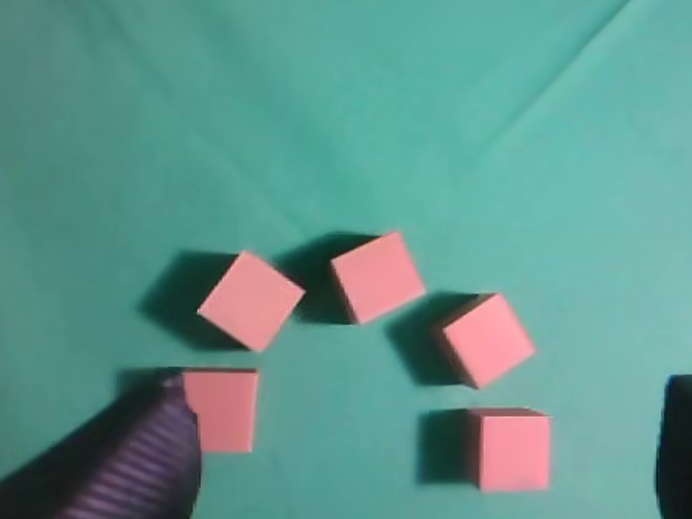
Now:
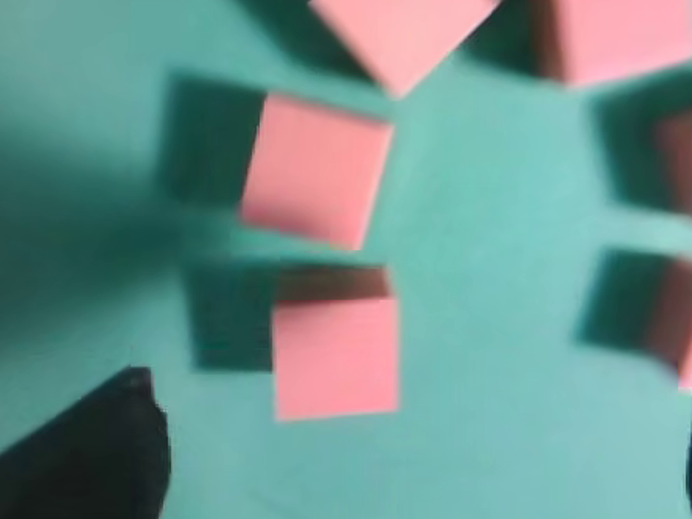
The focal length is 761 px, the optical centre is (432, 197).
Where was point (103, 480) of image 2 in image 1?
on the gripper
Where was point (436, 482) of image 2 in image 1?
out of view
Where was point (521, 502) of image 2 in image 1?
out of view
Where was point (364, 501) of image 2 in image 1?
out of view
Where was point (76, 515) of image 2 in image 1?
on the gripper
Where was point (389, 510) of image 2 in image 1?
out of view
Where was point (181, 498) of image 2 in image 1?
on the gripper
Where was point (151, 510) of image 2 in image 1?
on the gripper
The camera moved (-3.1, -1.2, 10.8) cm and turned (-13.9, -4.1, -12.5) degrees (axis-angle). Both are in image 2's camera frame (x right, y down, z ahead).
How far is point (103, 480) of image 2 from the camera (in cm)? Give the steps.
Same point in image 1: it moves with the camera, so can't triangulate
Depth ≈ 9.1 cm
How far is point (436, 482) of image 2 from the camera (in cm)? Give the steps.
Same point in image 1: out of view, so can't triangulate
Depth ≈ 25.1 cm
